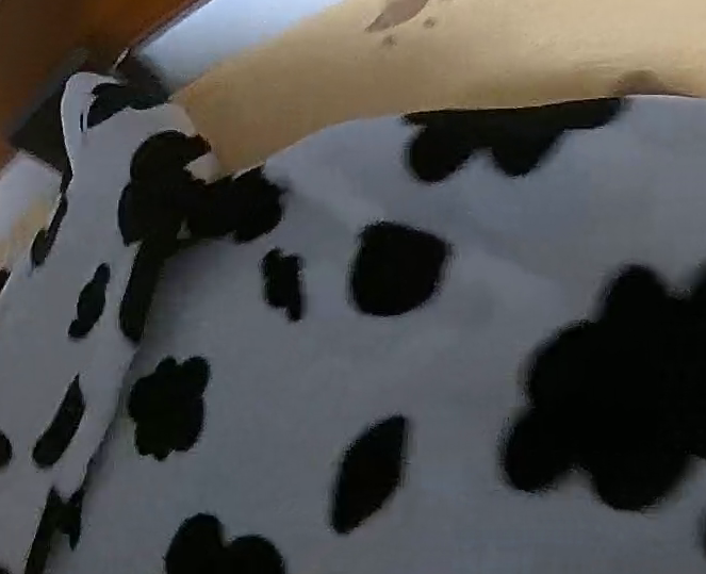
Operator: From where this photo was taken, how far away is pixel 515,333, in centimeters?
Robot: 17.0
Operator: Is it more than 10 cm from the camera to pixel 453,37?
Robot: yes
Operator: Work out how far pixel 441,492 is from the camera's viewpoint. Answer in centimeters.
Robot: 16.0
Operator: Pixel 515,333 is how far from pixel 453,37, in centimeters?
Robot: 18.5
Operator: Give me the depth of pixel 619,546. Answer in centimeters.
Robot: 12.6
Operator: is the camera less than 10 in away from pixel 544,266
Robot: yes
